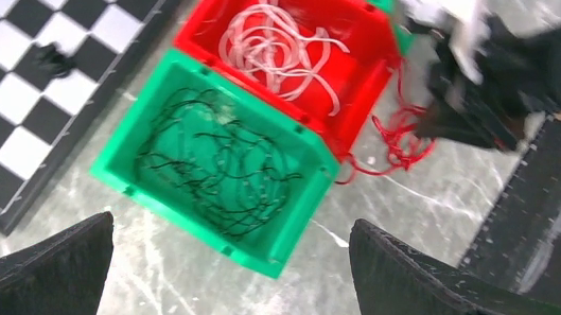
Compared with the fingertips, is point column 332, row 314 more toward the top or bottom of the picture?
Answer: Point column 332, row 314 is closer to the bottom edge than the fingertips.
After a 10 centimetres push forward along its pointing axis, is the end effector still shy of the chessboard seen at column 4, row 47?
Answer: Yes
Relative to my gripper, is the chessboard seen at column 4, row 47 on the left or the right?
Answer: Left, judging by the image.
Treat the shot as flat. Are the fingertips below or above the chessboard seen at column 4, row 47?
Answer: In the shot, the fingertips are below the chessboard seen at column 4, row 47.
